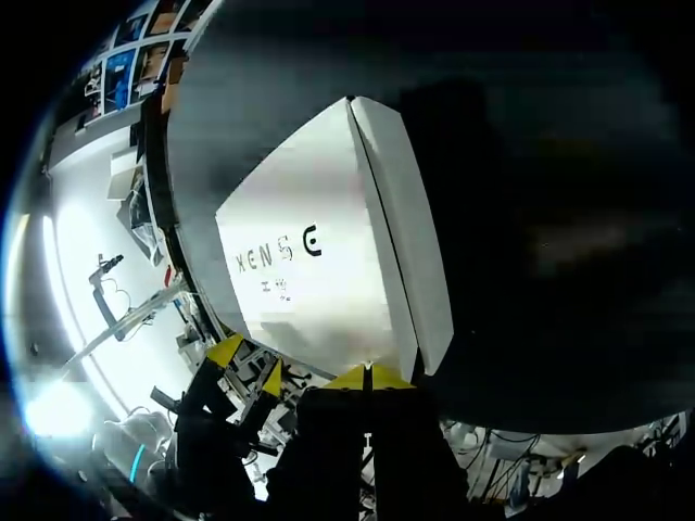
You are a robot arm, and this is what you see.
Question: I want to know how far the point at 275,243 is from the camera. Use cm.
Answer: 12.6 cm.

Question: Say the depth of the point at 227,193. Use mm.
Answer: 248 mm.

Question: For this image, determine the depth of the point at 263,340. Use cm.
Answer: 18.9 cm.

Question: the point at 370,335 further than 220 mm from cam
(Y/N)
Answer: N.

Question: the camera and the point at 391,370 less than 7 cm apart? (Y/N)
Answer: N.

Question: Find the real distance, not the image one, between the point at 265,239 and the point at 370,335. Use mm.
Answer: 87 mm.

